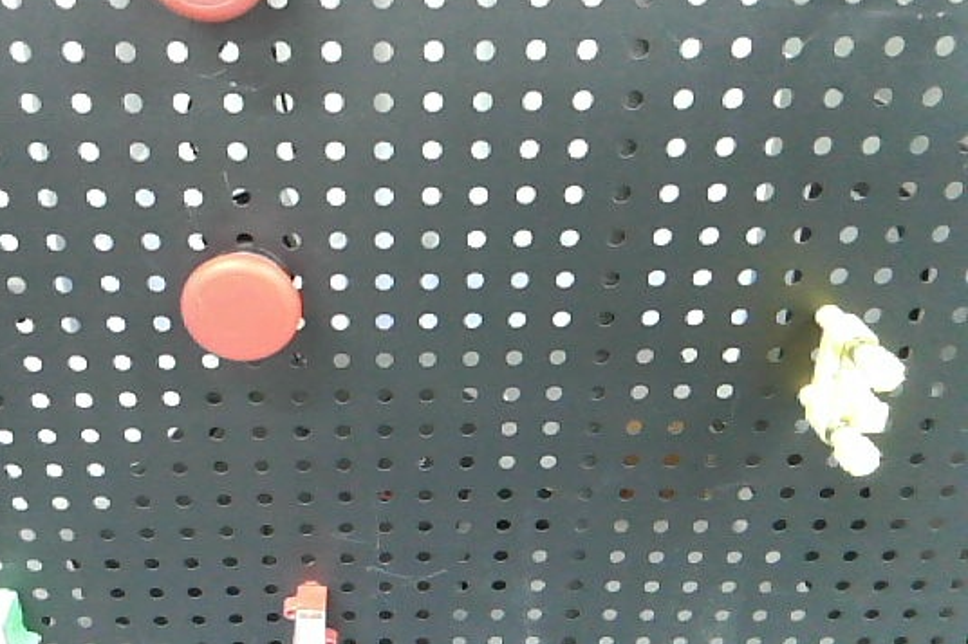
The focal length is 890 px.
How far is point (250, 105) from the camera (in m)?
0.28
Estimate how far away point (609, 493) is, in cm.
35.2
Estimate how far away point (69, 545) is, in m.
0.36
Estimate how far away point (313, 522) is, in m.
0.36
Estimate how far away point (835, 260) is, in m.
0.31
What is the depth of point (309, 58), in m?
0.28
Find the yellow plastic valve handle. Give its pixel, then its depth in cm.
(844, 403), 30.0 cm
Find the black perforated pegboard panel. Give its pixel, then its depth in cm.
(564, 186), 29.4 cm
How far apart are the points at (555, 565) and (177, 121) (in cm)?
23.1
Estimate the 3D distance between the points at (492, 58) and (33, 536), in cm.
25.8
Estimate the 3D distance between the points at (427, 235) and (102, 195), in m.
0.11
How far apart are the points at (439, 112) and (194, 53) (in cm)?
7.9
